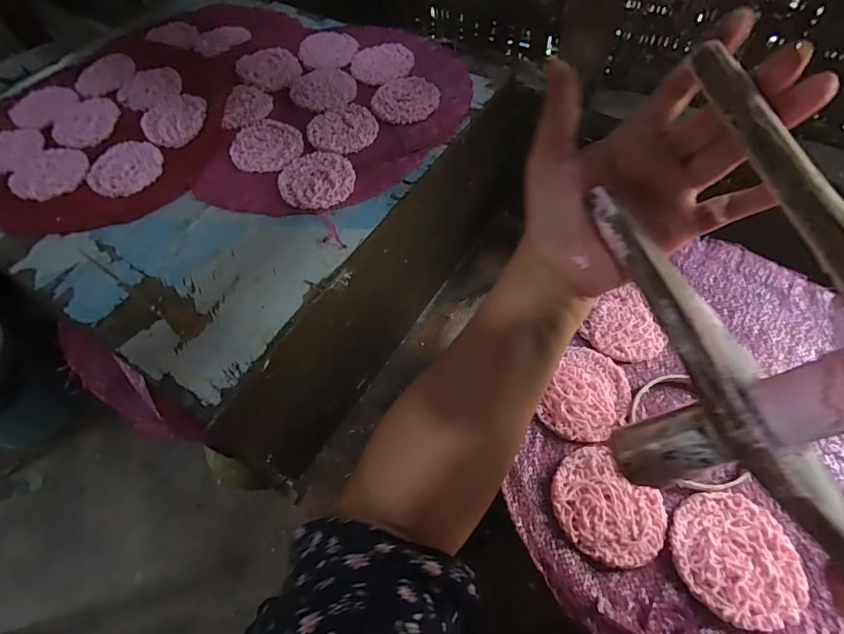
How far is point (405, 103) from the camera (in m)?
0.519
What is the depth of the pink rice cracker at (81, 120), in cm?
52.6
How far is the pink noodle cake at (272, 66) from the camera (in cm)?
56.5
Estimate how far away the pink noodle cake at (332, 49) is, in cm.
58.7
